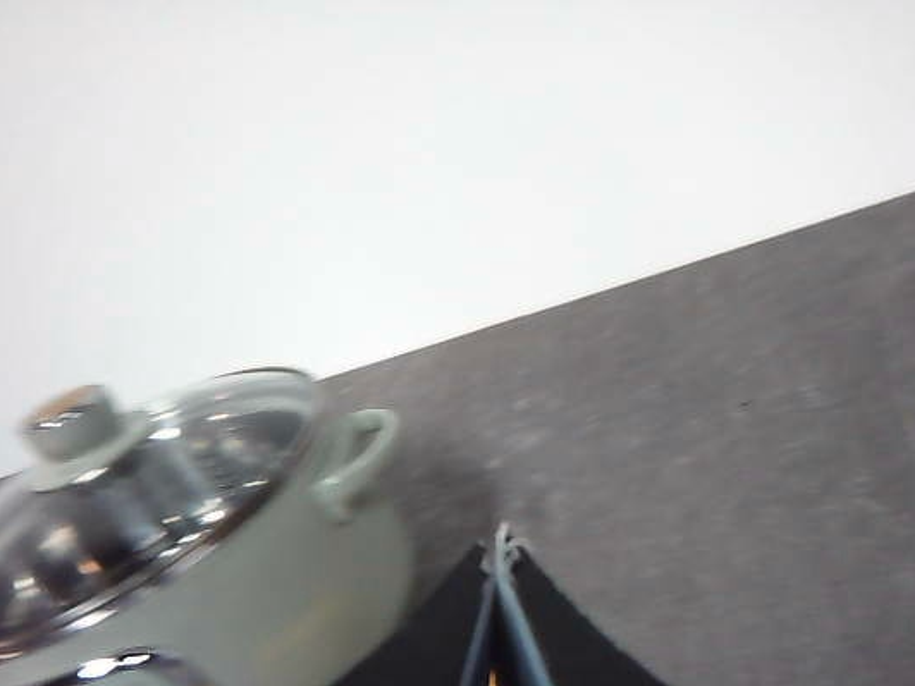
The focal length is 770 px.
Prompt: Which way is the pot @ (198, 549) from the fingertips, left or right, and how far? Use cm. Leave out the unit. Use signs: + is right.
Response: -13.2

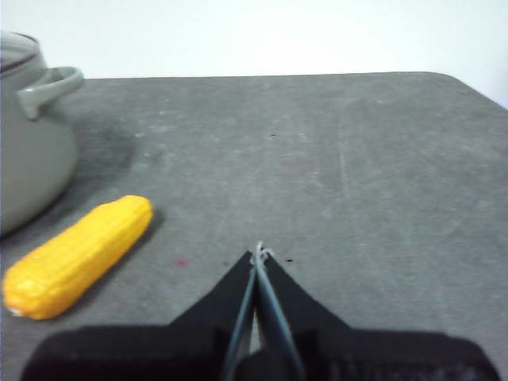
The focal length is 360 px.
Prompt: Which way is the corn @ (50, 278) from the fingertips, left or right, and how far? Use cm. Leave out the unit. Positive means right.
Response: -13.8

